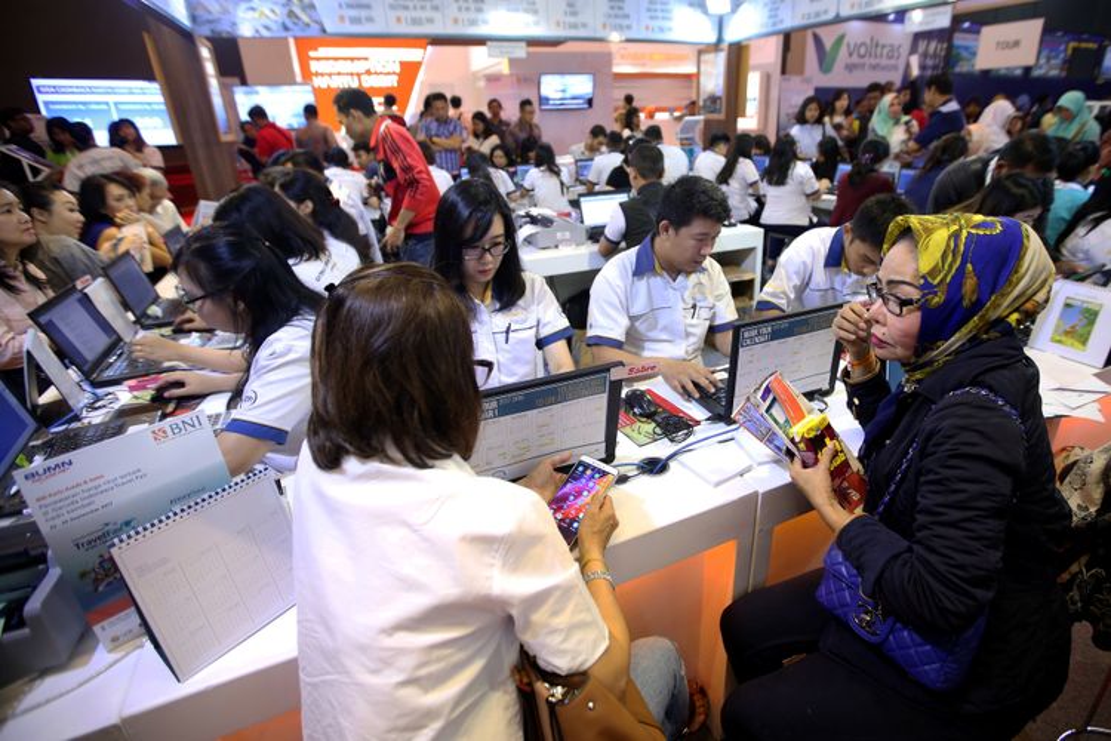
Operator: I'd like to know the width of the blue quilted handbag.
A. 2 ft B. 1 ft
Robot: B
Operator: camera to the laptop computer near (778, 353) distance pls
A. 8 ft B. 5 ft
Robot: B
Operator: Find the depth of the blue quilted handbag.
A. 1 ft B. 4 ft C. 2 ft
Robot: B
